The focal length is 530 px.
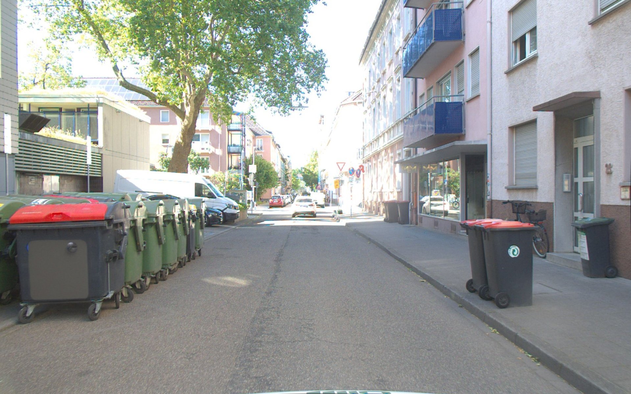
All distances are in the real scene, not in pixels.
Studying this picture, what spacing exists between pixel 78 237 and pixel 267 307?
102 inches

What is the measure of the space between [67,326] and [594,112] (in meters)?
8.90

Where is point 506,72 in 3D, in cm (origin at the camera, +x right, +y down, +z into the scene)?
(466, -291, 1328)

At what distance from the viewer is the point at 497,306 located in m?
7.02

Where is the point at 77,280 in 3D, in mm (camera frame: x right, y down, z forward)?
(-3031, 1029, 6623)

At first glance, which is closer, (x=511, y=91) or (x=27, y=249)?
(x=27, y=249)

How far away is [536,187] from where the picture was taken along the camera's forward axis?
457 inches

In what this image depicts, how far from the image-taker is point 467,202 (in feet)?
56.9

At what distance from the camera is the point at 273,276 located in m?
10.2

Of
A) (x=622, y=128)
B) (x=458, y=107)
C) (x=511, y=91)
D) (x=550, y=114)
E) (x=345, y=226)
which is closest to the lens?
(x=622, y=128)

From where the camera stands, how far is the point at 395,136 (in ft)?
97.5

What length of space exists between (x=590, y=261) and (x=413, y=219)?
52.0 ft

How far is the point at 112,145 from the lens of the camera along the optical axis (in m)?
34.3

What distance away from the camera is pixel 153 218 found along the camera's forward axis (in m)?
8.84

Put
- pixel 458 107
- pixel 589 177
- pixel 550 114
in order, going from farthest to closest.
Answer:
1. pixel 458 107
2. pixel 550 114
3. pixel 589 177

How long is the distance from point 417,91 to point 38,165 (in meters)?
17.9

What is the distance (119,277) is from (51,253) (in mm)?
914

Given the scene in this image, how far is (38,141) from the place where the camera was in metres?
24.8

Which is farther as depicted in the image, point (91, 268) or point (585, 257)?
point (585, 257)

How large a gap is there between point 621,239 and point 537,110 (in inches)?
120

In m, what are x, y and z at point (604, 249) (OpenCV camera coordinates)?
(4.58, 0.86, 8.57)

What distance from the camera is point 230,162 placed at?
7105cm

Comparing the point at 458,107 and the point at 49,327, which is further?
the point at 458,107
